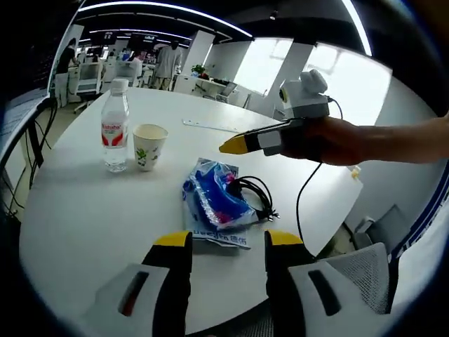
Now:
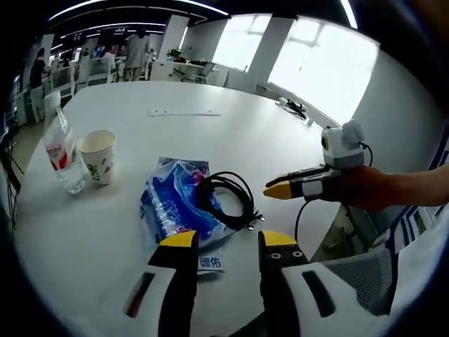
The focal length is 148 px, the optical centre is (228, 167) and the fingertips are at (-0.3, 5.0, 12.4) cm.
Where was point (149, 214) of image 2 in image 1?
[190, 198]
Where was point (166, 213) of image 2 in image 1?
[206, 198]
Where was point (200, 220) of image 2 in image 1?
[235, 206]
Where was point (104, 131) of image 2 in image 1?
[154, 126]
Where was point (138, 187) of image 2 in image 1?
[178, 177]
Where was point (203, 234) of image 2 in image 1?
[234, 217]
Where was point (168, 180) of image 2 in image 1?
[208, 174]
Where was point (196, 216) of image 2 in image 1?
[232, 203]
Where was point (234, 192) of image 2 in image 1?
[257, 193]
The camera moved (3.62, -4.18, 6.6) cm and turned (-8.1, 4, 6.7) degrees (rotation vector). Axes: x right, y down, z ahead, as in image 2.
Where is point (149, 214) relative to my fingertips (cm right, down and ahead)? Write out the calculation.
Match in image 1: (190, 198)
Lens distortion: too large to triangulate
Estimated depth ≈ 19.0 cm
Right of the camera ≈ -11.8 cm
Down from the camera ≈ 7.0 cm
Offset = (right, down, depth) - fingertips = (-11.8, 7.0, 19.0) - (-0.3, 5.0, 12.4) = (-11.5, 2.0, 6.6) cm
Between the fingers? no
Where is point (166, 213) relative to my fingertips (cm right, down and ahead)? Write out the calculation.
Match in image 1: (206, 198)
Lens distortion: too large to triangulate
Estimated depth ≈ 19.0 cm
Right of the camera ≈ -8.8 cm
Down from the camera ≈ 6.5 cm
Offset = (right, down, depth) - fingertips = (-8.8, 6.5, 19.0) - (-0.3, 5.0, 12.4) = (-8.5, 1.5, 6.6) cm
Between the fingers? no
